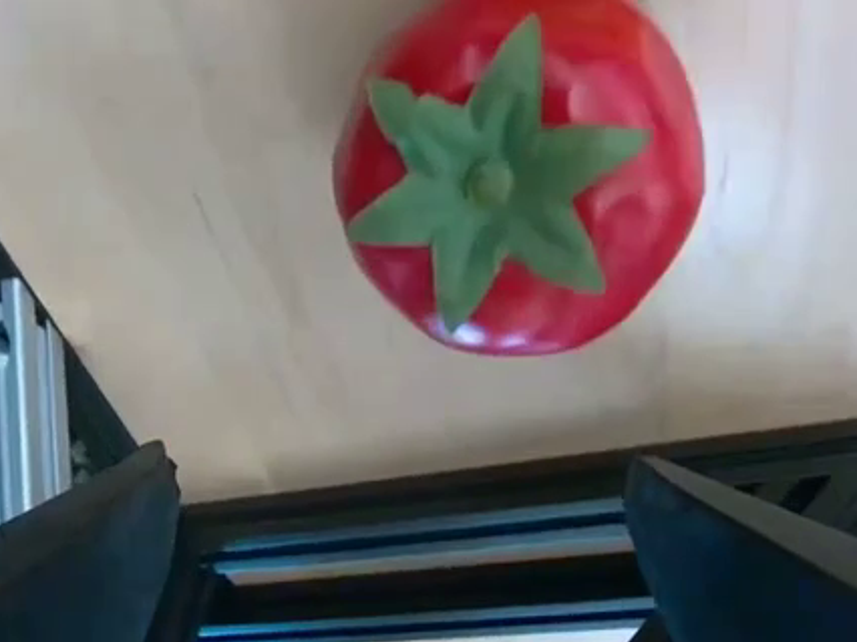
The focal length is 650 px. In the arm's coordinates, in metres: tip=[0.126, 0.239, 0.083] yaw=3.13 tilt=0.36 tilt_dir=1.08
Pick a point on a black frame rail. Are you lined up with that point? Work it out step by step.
Black frame rail: at (511, 502)
Spot straight below the gripper: (446, 236)
Error right in the picture ≈ 0.030 m
Error up in the picture ≈ -0.085 m
Picture right, in the arm's axes = (cos(yaw), sin(yaw)) = (cos(3.13), sin(3.13)) = (-1.000, 0.012)
Picture up, in the arm's axes = (-sin(yaw), cos(yaw)) = (-0.012, -1.000)
Move = error right × picture right + error up × picture up = 0.030 × (-1.000, 0.012) + (-0.085) × (-0.012, -1.000) = (-0.029, 0.085) m
Target = tip + move = (0.126, 0.239) + (-0.029, 0.085) = (0.097, 0.324) m
Distance to move = √((-0.029)² + 0.085²) = 0.090 m
Lined up (within 0.02 m)? 0.090 ≥ 0.02, so no
